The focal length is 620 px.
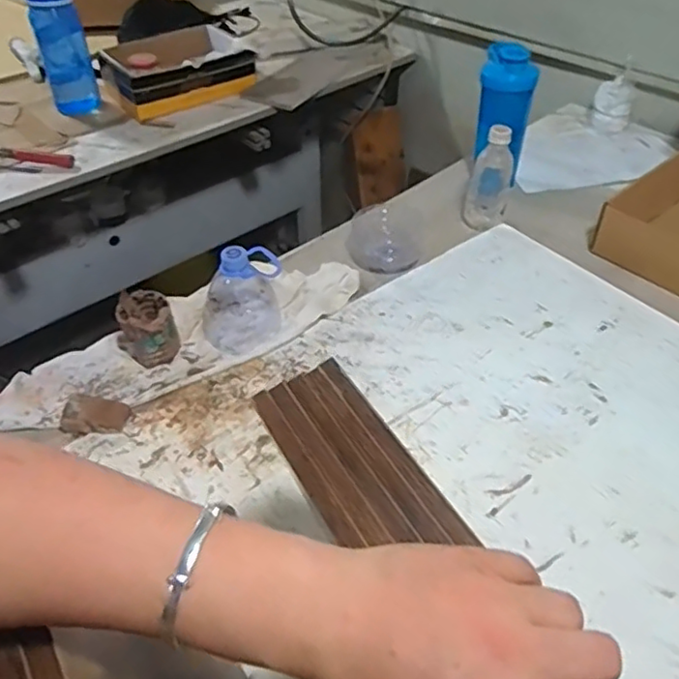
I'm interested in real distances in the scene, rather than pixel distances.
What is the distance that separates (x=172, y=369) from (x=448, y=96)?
3.999 feet

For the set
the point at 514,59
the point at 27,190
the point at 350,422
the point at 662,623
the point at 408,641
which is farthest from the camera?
the point at 27,190

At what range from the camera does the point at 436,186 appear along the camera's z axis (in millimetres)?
1100

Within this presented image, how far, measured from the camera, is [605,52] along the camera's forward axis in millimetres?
1353

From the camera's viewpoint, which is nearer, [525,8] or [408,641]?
[408,641]

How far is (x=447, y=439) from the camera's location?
2.279 feet

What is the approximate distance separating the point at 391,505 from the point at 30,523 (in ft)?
0.560

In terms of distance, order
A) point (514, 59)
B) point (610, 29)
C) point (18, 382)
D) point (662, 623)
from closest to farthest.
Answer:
point (662, 623) < point (18, 382) < point (514, 59) < point (610, 29)

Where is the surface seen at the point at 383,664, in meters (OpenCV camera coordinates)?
(0.017, 0.127, 0.249)

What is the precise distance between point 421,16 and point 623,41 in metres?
0.504

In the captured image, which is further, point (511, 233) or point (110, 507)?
point (511, 233)

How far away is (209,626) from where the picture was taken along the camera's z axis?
25.3cm

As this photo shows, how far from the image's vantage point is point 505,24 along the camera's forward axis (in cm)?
143.3

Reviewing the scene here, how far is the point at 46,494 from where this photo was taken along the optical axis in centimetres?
25.5

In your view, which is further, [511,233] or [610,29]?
[610,29]

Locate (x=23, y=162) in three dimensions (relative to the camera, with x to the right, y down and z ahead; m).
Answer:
(-0.644, -0.360, 1.243)

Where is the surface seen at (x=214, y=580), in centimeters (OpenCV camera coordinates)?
(-5.1, 9.8, 25.5)

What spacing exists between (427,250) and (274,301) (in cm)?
27.8

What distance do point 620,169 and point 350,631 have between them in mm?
1081

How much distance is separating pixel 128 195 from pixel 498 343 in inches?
47.69

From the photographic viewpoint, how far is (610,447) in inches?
27.06

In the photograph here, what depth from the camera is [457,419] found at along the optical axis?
28.21 inches

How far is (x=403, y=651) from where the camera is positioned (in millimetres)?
248
